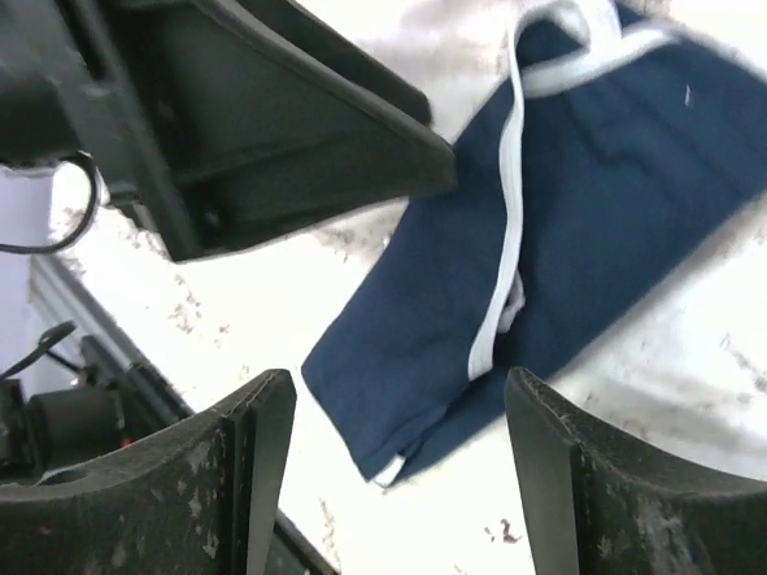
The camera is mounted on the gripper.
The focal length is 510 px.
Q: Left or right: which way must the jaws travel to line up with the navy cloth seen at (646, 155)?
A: Right.
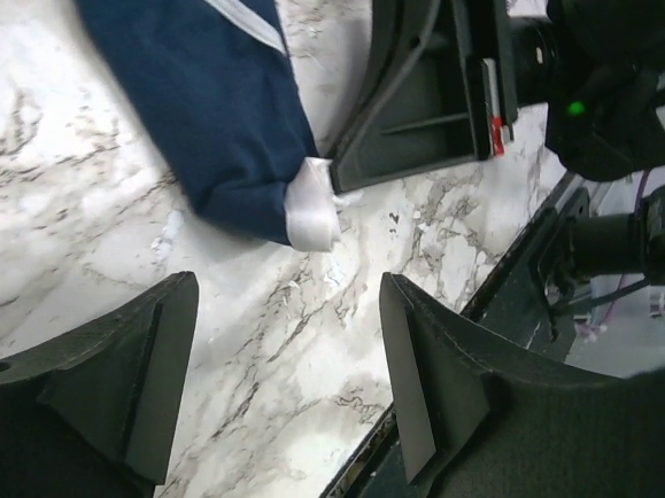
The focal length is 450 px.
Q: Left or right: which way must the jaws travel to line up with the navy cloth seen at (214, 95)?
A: Left.
